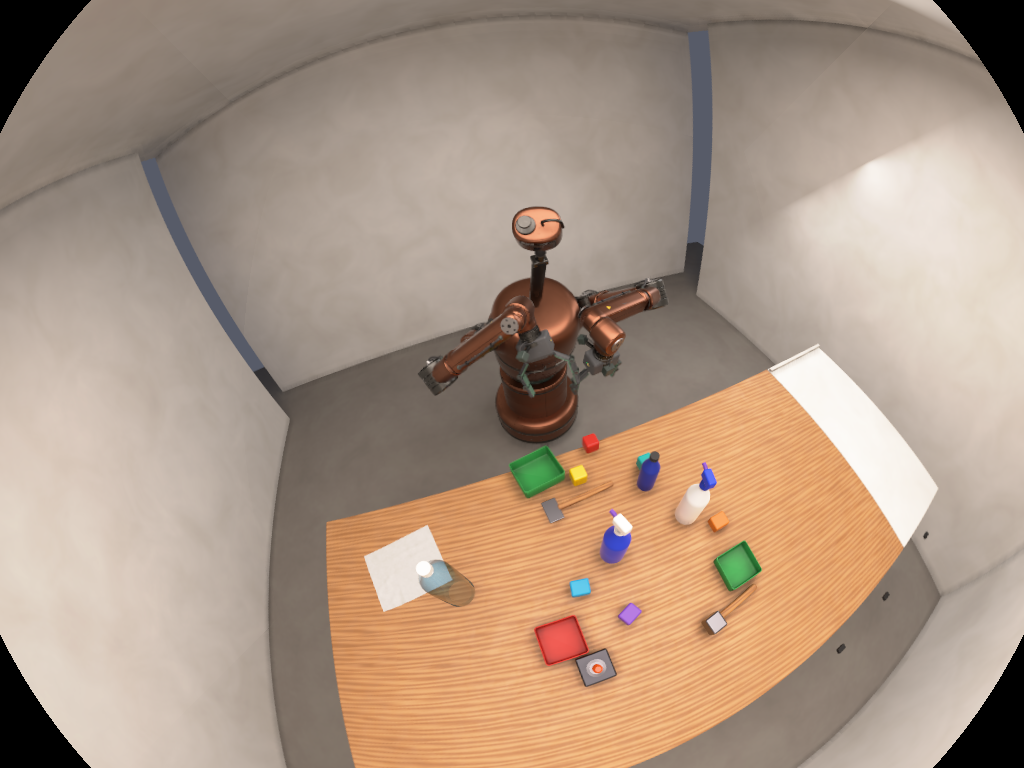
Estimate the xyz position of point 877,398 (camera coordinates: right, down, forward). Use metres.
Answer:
(2.293, 0.091, 1.272)

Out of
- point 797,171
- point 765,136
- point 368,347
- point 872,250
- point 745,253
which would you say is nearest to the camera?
point 872,250

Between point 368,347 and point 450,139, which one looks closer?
point 450,139

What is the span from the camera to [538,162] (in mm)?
2245

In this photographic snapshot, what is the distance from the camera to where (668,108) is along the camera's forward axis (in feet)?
6.771

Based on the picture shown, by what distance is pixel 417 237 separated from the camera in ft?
7.903

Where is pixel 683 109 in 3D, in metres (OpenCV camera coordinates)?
(1.514, -2.423, 2.078)

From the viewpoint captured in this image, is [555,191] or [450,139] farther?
[555,191]

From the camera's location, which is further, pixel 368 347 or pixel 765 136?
pixel 368 347

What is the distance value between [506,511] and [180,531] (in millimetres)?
1704

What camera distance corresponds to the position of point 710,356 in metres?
2.383

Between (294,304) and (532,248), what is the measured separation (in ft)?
7.788

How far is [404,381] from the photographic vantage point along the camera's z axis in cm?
271.0

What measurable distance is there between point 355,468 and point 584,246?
259.3 cm

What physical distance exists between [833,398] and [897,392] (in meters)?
0.812

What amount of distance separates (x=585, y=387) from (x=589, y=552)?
60.83 inches

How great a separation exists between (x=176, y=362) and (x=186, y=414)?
0.320m

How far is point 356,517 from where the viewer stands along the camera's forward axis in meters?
1.112

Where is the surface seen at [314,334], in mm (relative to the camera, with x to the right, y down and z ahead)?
(-1735, -435, 2656)

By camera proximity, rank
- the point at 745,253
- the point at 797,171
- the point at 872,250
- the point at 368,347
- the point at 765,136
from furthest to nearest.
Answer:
the point at 368,347, the point at 745,253, the point at 765,136, the point at 797,171, the point at 872,250

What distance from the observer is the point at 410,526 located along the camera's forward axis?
106.9cm

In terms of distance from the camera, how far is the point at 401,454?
7.192 feet

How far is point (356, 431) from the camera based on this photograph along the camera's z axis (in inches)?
94.40
